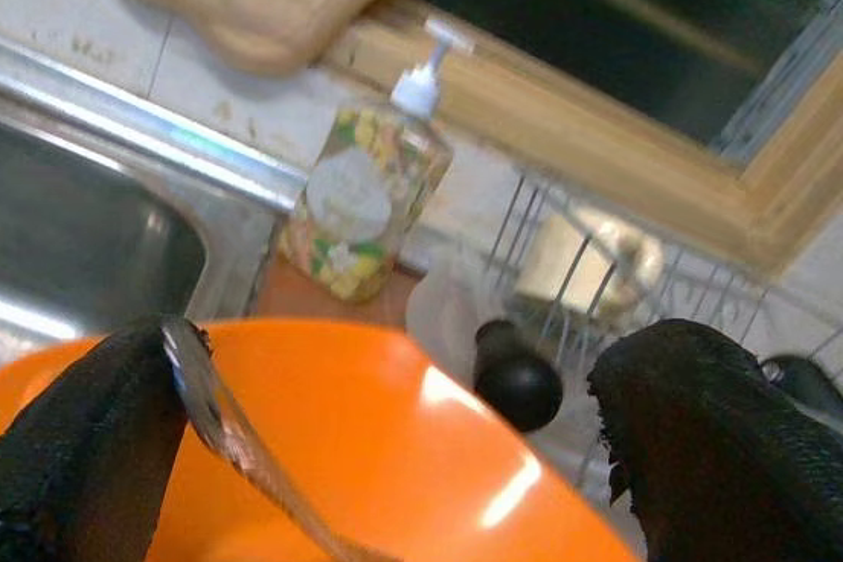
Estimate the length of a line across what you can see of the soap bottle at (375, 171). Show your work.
True span ≈ 18.3 cm
Endpoints: (320, 283), (448, 28)
Apparent span = √((448 - 320)² + (283 - 28)²) = 285 px
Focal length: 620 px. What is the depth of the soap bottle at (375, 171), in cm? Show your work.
Distance from the camera = focal length × true span / apparent span = 620 × 18.3 / 285 = 39.8 cm
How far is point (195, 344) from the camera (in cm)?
9.4
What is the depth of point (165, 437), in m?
0.087
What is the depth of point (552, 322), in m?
0.438
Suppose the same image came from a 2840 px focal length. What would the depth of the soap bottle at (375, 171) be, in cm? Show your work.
Distance from the camera = focal length × true span / apparent span = 2840 × 18.3 / 285 = 182.4 cm
